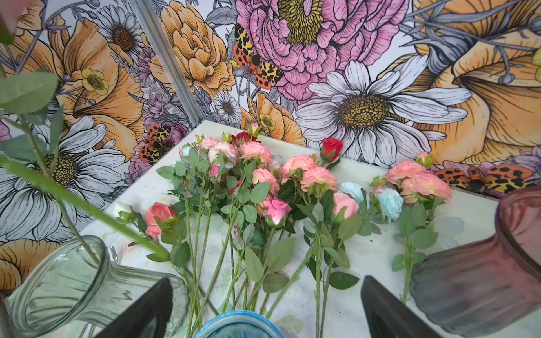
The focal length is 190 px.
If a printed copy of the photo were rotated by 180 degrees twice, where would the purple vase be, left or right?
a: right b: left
a
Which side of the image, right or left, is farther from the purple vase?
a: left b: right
a
